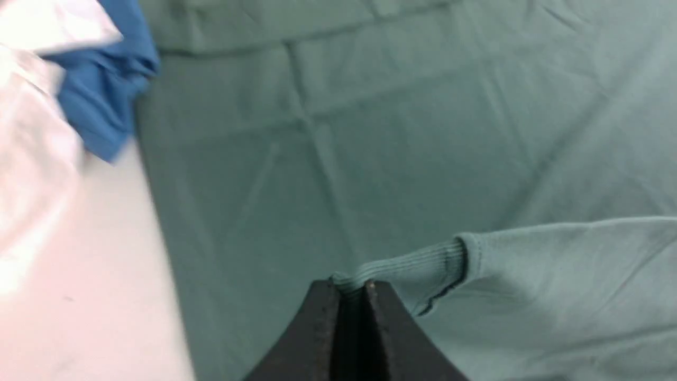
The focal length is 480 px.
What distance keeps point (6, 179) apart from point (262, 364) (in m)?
0.376

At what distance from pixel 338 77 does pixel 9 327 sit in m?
0.328

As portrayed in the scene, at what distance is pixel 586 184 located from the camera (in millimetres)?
390

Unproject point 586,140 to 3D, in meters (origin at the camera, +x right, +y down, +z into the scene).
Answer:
(0.203, -0.046, 0.396)

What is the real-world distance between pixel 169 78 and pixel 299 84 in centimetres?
11.2

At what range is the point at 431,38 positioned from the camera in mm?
411

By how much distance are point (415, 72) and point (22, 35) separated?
0.979 feet

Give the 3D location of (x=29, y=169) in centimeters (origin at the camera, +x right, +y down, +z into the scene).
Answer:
(-23.9, -2.1, 36.8)

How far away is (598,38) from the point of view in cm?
42.0

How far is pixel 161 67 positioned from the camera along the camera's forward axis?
414 millimetres

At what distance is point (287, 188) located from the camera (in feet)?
1.294

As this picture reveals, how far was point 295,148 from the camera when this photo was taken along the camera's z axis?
1.315 feet

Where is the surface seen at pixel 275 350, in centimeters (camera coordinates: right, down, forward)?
(-1.1, 2.7, 8.3)

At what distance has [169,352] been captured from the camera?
1.208ft

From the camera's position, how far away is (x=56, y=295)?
377mm

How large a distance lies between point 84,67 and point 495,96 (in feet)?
1.093

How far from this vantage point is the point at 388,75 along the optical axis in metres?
0.406
